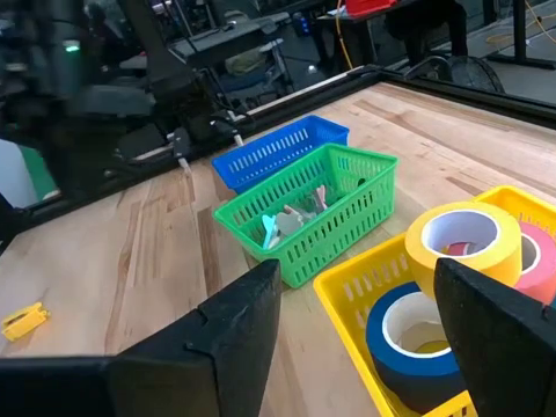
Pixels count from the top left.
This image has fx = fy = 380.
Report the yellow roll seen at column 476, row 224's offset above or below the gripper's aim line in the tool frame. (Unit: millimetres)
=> Go 29 millimetres down.
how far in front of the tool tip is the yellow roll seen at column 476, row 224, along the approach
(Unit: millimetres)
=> 105 millimetres ahead.
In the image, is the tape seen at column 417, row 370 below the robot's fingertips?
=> Yes.
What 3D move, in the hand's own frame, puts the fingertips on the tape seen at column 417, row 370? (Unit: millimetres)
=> It's 31 millimetres right, 75 millimetres down and 41 millimetres forward.
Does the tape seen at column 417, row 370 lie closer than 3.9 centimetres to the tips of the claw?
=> no
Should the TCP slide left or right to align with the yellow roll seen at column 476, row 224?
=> The yellow roll seen at column 476, row 224? right.
